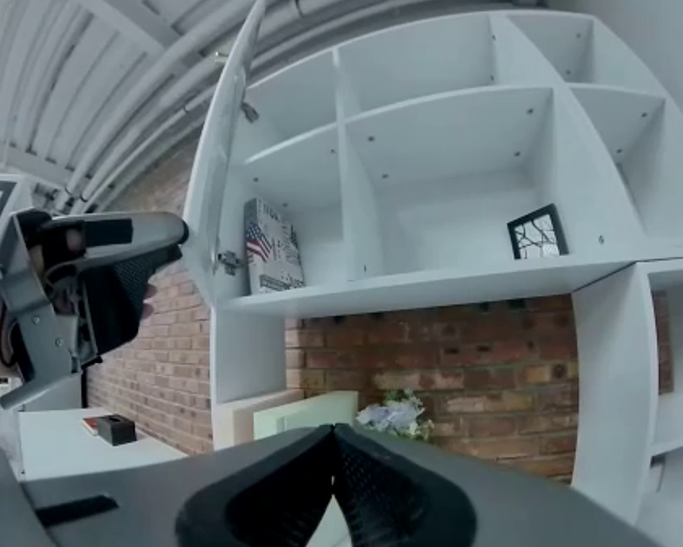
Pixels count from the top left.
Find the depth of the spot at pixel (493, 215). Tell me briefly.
The depth of the spot at pixel (493, 215) is 51.6 cm.
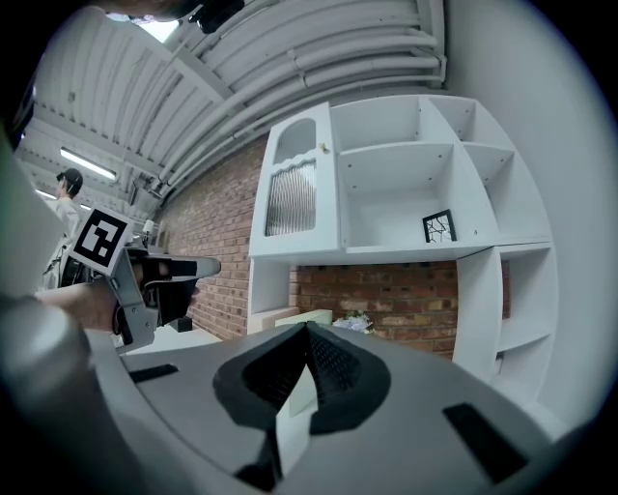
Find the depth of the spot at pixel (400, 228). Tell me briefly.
The depth of the spot at pixel (400, 228) is 51.9 cm.
